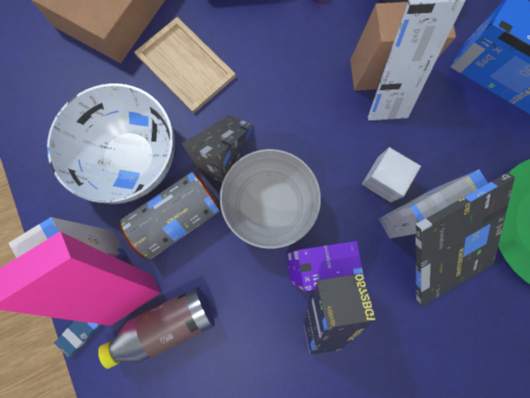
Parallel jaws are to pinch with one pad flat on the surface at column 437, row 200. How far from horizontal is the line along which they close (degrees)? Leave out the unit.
90
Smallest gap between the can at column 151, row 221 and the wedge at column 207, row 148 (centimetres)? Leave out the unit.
0.7
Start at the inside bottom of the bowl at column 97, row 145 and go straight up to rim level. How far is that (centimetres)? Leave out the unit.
6.6
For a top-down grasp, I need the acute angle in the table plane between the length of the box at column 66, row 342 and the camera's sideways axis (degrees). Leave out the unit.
49
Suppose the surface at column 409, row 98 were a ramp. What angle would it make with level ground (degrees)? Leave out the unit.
70
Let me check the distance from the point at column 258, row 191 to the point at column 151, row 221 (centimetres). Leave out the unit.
15.7
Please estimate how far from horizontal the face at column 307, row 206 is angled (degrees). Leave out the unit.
65
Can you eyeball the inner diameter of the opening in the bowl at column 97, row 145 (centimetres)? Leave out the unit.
15.7
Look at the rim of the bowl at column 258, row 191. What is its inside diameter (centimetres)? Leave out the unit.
12.5
